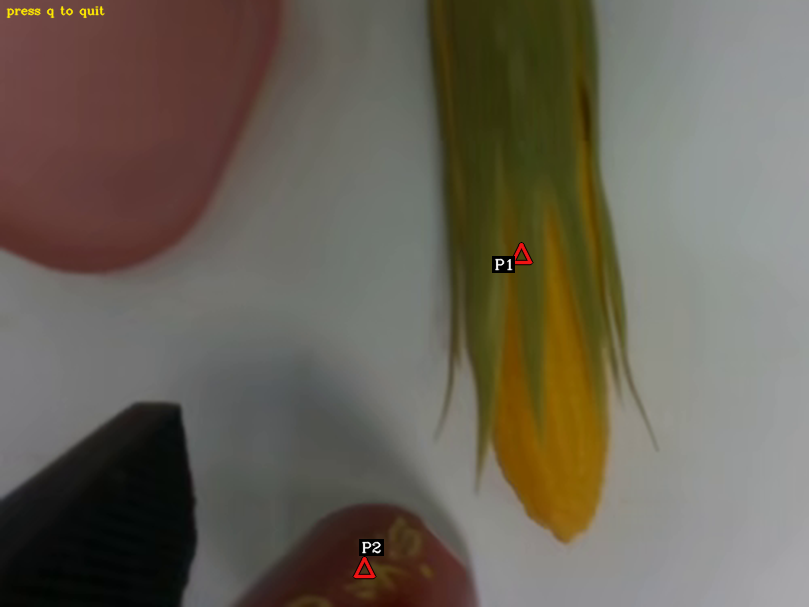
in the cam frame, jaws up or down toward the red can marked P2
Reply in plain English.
In the camera picture, the jaws need to travel toward the red can marked P2 by going down.
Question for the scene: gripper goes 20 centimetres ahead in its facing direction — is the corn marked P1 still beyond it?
no
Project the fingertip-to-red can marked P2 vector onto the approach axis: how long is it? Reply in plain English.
The forward offset of the red can marked P2 from the gripper's fingertips along the gripper's pointing direction is 11.4 centimetres.
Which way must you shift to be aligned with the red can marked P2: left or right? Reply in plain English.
The side of the gripper that the red can marked P2 is on is the left.
